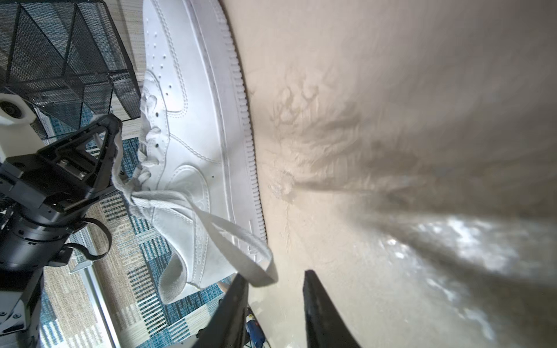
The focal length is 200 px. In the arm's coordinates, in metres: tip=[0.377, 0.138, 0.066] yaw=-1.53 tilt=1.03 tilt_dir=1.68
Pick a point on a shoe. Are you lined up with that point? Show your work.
Shoe: at (192, 189)
Where the gripper would land if it went straight down: (273, 283)
Error right in the picture ≈ -0.114 m
Error up in the picture ≈ -0.010 m (as if seen from straight overhead; perspective puts the point's pixel above the landing spot)
Picture right, in the arm's axes = (cos(yaw), sin(yaw)) = (cos(-1.53), sin(-1.53)) = (0.041, -0.999)
Picture up, in the arm's axes = (-sin(yaw), cos(yaw)) = (0.999, 0.041)
Move = error right · picture right + error up · picture up = -0.114 · (0.041, -0.999) + (-0.010) · (0.999, 0.041) = (-0.015, 0.113) m
New position = tip + move = (0.377, 0.138) + (-0.015, 0.113) = (0.362, 0.251) m
Distance to move = √((-0.015)² + 0.113²) = 0.114 m
Lined up (within 0.02 m)? 0.114 ≥ 0.02, so no
